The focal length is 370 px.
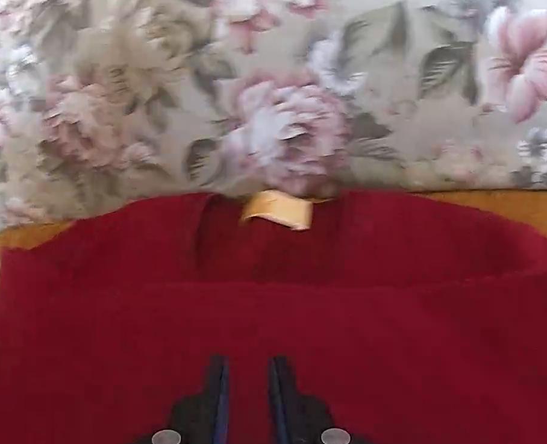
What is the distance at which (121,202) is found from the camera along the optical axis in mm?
309

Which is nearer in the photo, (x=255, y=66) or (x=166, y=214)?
(x=255, y=66)

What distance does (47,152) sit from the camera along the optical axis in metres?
0.290

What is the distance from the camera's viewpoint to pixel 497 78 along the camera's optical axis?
0.183m

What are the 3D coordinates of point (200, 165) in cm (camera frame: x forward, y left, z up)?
(27.0, 5.4, 4.2)

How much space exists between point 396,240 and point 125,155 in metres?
0.210

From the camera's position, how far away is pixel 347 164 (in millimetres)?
247

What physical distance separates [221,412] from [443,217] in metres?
0.165

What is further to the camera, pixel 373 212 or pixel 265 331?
pixel 373 212

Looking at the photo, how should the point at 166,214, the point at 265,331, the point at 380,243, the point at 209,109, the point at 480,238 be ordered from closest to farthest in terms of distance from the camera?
the point at 265,331, the point at 480,238, the point at 380,243, the point at 209,109, the point at 166,214

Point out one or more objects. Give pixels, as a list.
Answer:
- red garment (359, 327)

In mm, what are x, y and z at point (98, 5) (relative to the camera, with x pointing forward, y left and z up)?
(220, 123, 167)

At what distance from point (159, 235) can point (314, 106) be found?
137 mm

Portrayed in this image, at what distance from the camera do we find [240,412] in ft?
0.423

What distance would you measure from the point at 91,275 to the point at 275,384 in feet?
0.667

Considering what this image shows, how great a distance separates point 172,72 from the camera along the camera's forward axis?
232 mm

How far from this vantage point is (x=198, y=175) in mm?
275

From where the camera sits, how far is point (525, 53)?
16.9cm
